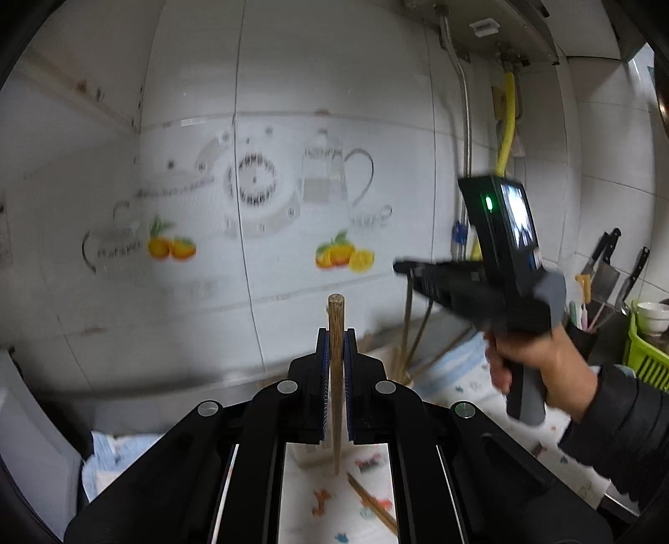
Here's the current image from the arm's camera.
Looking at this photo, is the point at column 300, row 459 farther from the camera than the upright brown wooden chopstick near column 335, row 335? Yes.
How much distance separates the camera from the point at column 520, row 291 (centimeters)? 13.5
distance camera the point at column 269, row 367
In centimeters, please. 37.6
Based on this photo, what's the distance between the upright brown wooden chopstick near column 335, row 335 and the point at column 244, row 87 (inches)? 12.2
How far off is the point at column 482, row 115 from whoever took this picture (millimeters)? 426
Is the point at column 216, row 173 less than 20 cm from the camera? No.
